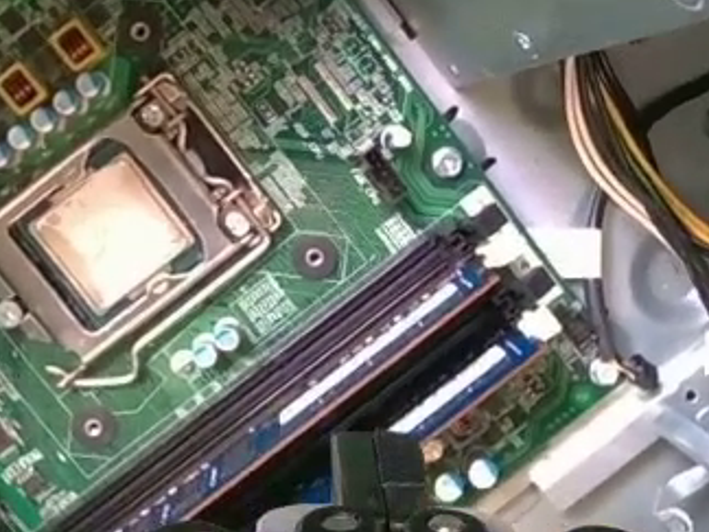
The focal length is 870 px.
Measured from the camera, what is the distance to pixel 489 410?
243mm

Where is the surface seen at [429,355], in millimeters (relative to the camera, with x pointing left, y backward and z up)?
(-18, -219, -22)

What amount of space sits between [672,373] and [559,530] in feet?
0.19

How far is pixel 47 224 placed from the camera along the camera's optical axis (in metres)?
0.22

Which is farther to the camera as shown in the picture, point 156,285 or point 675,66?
point 675,66

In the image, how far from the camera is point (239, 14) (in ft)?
0.73

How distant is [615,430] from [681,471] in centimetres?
3.2

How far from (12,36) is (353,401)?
128 mm

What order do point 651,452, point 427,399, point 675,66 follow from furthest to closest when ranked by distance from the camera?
point 651,452
point 675,66
point 427,399

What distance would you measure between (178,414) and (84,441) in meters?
0.03

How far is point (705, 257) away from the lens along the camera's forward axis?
244mm

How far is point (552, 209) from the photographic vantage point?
24.6 cm

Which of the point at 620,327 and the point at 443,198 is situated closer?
the point at 443,198

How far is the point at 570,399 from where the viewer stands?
246 mm

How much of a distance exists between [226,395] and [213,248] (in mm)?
39

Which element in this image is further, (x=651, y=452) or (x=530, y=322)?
(x=651, y=452)

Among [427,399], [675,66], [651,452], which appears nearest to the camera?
[427,399]

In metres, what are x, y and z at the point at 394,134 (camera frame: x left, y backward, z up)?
(-0.010, -0.219, 0.034)

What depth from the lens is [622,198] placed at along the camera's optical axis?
24.2cm

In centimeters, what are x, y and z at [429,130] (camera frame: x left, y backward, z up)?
(-2.0, -23.1, 3.6)

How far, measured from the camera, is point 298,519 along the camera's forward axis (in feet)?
0.41

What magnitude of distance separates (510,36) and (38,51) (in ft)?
0.40

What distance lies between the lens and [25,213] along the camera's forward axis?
0.22 meters
